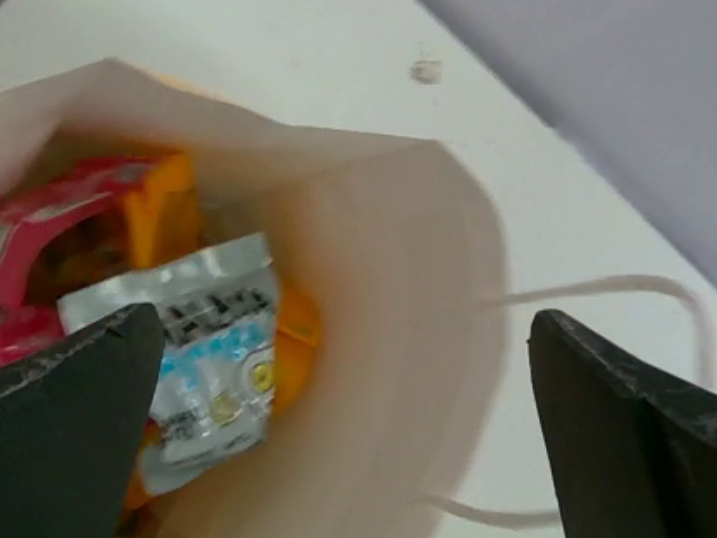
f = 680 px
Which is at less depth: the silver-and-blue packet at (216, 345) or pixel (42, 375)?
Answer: Pixel (42, 375)
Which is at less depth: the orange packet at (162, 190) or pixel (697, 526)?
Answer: Pixel (697, 526)
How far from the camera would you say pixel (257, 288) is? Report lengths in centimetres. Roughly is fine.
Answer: 29cm
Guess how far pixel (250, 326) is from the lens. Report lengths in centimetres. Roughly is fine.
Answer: 28cm
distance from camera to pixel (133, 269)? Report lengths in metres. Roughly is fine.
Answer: 0.29m
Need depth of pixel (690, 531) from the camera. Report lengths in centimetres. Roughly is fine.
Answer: 8cm
